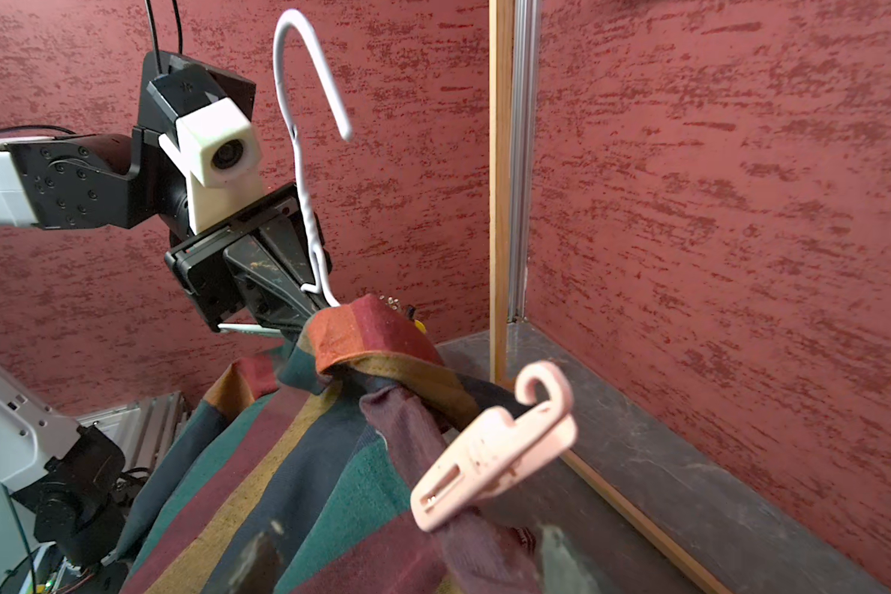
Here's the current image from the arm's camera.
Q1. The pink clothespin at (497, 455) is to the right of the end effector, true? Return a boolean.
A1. True

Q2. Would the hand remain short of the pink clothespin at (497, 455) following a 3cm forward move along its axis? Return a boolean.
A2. False

